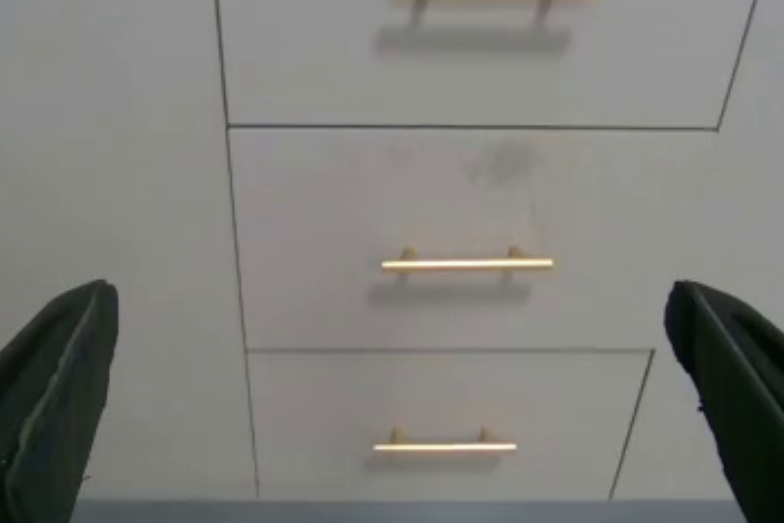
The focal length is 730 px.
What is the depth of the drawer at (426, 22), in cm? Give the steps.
Physical span ≈ 39.0 cm
Endpoints: (222, 22), (744, 22)
Apparent span = 744 - 222 = 522 px
Depth = focal length × physical span / apparent span = 730 × 39.0 / 522 = 54.5 cm
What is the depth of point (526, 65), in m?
0.561
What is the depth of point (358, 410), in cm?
77.4
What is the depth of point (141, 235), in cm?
64.6
